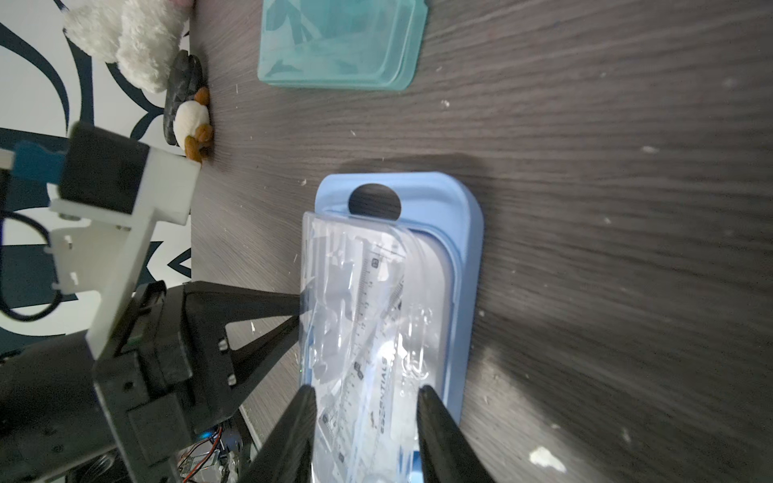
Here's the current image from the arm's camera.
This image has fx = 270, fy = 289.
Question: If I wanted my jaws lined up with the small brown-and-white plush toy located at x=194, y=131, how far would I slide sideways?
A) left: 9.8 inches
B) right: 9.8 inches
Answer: A

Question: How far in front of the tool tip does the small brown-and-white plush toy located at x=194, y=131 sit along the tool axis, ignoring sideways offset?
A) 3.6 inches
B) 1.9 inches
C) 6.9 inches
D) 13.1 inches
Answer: D

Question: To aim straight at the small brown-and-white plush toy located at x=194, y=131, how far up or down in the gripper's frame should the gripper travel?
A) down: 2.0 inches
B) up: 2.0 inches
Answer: B

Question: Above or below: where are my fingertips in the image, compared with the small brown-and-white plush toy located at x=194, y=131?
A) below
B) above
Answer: A

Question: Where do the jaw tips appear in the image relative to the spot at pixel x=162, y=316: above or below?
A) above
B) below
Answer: B

